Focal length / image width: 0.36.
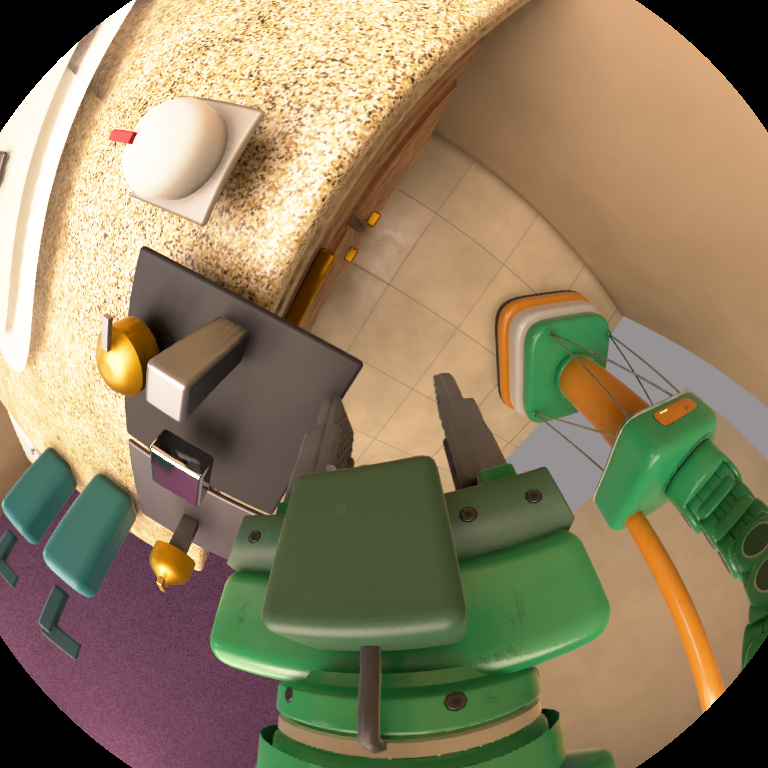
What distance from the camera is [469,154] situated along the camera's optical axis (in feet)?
2.41

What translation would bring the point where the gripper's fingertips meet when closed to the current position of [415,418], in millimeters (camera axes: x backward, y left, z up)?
(-1139, -145, -151)

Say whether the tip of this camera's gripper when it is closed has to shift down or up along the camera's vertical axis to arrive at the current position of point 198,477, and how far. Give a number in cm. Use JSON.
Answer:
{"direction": "down", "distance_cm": 4.1}

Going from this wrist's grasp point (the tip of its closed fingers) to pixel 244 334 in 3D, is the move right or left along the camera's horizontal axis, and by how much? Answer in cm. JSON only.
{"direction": "left", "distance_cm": 7.5}

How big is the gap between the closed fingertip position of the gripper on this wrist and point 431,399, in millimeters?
1112

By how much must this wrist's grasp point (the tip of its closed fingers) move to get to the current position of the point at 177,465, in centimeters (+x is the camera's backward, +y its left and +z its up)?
(3.4, 12.3, -3.5)

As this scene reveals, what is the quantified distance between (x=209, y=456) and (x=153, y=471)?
0.148ft

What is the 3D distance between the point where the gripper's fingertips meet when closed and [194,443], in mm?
153

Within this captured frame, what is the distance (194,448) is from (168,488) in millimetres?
40

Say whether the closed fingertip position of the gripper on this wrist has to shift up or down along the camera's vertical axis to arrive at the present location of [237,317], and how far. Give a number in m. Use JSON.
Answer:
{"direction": "up", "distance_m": 0.048}

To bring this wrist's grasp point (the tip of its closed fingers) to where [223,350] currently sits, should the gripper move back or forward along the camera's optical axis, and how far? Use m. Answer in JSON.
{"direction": "back", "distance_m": 0.050}

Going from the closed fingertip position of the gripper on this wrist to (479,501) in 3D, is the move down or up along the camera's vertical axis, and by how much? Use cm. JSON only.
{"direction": "down", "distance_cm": 1.8}

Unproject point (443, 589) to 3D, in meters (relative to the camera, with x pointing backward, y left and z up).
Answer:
(-0.030, -0.008, -0.028)

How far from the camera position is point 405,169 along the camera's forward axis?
2.028 feet

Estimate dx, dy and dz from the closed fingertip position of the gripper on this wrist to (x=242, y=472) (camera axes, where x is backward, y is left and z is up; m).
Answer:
(-0.028, 0.113, -0.055)

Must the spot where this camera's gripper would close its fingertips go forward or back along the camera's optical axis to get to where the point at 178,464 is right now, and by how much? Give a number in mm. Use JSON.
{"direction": "back", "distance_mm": 33}

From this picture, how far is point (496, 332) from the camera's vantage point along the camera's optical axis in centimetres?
100.4

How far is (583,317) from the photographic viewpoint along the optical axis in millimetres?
764

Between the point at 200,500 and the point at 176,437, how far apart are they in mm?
44

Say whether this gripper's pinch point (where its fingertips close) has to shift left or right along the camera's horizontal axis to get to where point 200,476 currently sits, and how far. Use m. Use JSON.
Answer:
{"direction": "left", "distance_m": 0.110}
